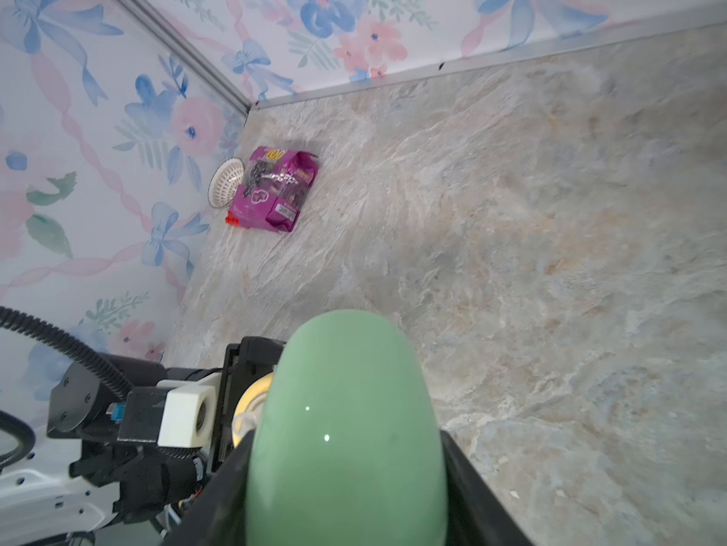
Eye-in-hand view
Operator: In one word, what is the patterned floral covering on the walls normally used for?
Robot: Decoration
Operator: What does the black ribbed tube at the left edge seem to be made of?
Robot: Flexible black plastic
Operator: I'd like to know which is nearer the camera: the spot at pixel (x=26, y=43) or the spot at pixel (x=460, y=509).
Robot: the spot at pixel (x=460, y=509)
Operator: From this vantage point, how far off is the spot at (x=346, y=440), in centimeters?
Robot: 6.6 cm
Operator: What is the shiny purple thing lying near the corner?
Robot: It is a purple plastic packet, like a bag of snacks or sweets.
